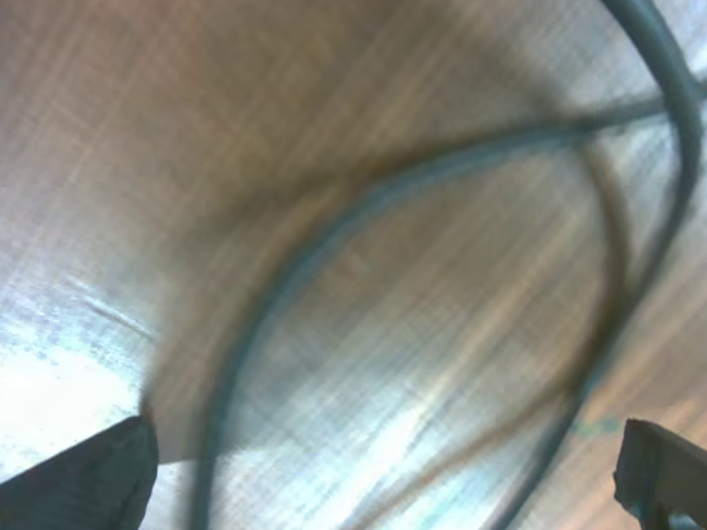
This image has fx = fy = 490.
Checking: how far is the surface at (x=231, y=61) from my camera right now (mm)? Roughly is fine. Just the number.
81
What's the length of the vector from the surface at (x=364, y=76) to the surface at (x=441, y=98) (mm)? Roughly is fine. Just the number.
14
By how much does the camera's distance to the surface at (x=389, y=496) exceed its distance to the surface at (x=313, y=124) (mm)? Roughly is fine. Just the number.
25
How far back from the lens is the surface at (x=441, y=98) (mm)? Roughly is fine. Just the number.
83
